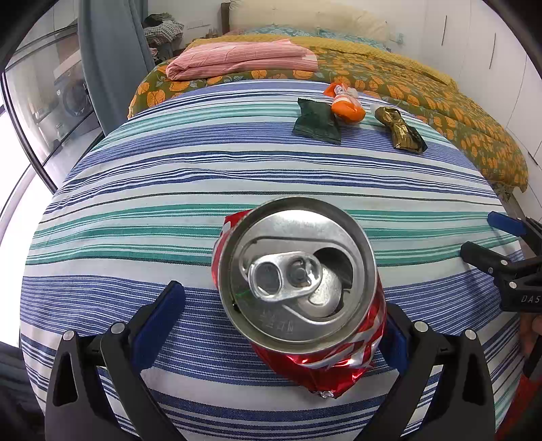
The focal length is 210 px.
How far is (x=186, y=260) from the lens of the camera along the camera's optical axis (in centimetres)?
12.4

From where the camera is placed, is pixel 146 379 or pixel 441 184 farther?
pixel 441 184

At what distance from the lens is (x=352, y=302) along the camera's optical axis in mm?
65

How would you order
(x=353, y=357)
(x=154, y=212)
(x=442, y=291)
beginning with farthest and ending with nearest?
(x=154, y=212) → (x=442, y=291) → (x=353, y=357)

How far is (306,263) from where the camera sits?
0.07 metres

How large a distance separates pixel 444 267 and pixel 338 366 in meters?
0.12

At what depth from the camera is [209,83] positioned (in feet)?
1.16

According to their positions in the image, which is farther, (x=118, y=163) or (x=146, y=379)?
(x=118, y=163)

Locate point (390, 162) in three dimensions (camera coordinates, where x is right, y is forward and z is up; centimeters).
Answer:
(12.8, 18.7, 6.9)

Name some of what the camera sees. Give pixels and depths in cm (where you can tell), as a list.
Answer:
- striped cloth (169, 190): 16.1 cm
- folded pink blanket (240, 61): 34.5 cm
- crushed red can (298, 291): 6.5 cm
- bedspread (440, 101)
- dark green packet (316, 122): 20.7 cm
- gold wrapper (401, 130): 20.0 cm

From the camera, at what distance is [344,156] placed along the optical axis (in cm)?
18.8

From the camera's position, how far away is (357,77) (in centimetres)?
35.8

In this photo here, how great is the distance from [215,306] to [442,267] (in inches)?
6.48

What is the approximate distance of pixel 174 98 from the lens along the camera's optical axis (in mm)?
307

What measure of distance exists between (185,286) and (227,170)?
0.344 ft

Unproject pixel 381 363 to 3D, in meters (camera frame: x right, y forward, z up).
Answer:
(0.063, 0.085, -0.076)

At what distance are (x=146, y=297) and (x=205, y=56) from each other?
1.580ft

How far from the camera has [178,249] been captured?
0.13 m
